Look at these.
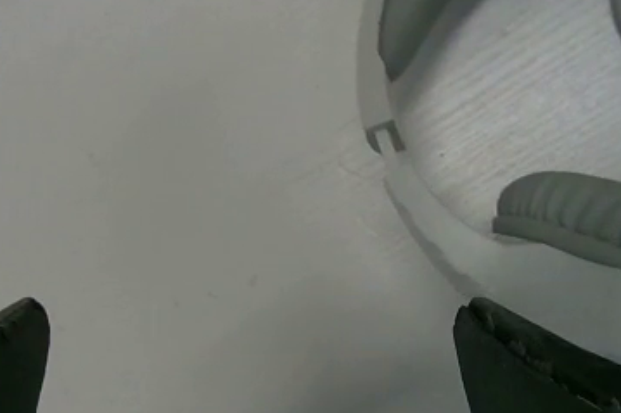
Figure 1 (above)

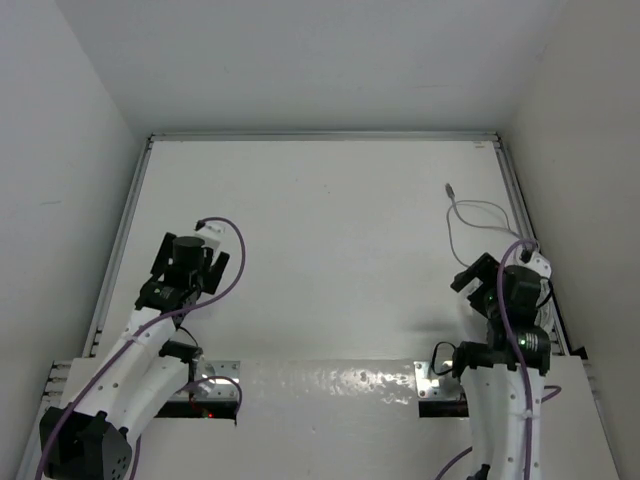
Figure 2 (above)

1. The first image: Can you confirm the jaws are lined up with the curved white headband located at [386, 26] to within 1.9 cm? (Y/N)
N
